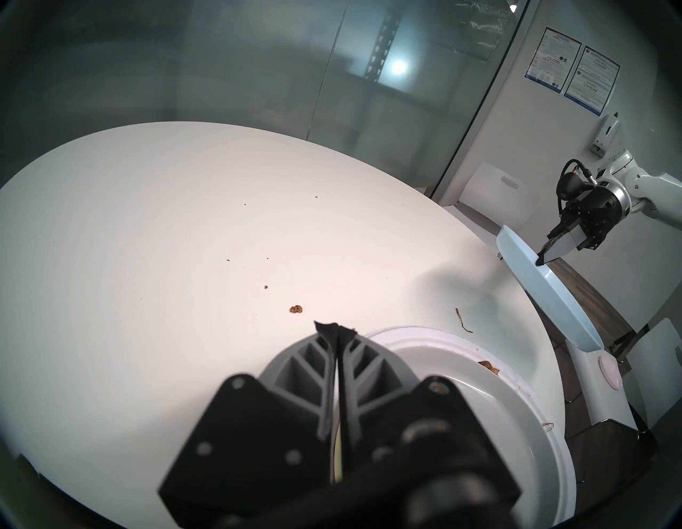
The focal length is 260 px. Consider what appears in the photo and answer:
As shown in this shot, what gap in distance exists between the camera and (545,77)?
4.133 feet

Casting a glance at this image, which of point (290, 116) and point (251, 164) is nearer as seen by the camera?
point (251, 164)

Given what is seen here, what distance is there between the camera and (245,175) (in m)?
0.446

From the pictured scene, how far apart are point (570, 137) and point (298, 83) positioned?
1617 mm

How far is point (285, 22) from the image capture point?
0.625 meters

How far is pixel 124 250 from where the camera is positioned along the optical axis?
238mm

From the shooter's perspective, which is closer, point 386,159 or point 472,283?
point 472,283

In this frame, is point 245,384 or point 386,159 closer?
point 245,384

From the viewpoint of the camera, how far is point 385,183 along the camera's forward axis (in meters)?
0.667

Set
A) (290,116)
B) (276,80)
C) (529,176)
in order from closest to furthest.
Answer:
(276,80), (290,116), (529,176)

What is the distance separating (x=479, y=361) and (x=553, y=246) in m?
0.219

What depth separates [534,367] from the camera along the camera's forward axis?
306mm

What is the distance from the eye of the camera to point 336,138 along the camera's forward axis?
1.024 metres

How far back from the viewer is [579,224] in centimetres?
32.5

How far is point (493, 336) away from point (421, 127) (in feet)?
4.327

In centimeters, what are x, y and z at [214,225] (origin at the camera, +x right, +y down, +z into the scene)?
(-15.7, -4.7, 31.4)

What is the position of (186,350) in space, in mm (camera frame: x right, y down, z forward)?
(-120, 68, 191)

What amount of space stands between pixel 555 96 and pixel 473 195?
2.666ft

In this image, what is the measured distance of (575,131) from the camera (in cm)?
125.7

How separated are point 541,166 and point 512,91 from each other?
1.689 ft

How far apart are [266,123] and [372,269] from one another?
71.3 centimetres

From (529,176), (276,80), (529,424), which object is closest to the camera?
(529,424)

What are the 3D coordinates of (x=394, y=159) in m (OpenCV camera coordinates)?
(0.300, -0.560, 1.372)
